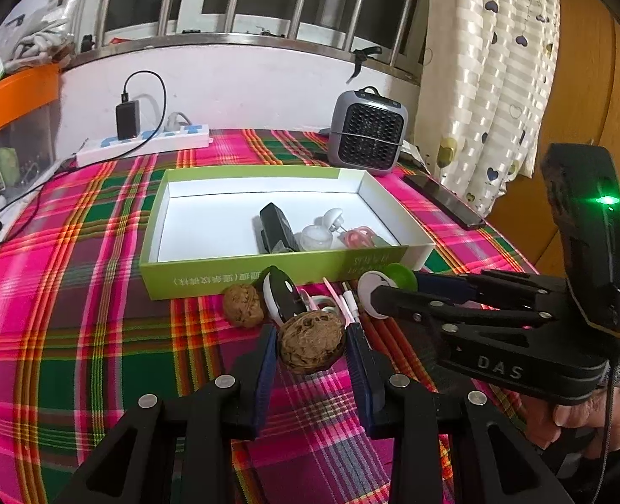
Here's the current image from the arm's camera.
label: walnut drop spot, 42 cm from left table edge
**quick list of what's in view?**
walnuts, open box, power strip, phone, curtain, gripper, plaid cloth

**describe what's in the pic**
A gripper is holding a walnut over a plaid-covered table, with an open green and white box and assorted small items behind it.

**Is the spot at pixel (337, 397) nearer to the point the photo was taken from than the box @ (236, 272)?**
yes

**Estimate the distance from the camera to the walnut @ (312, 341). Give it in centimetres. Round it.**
approximately 10 centimeters

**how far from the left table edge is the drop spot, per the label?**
42 cm

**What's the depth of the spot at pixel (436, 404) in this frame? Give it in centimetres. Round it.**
approximately 7 centimeters

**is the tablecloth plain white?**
No, it's a colourful plaid.

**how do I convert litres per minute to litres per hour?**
Multiply the litres per minute by 60.

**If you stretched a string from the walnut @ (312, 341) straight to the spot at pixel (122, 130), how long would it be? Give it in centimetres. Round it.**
approximately 47 centimeters

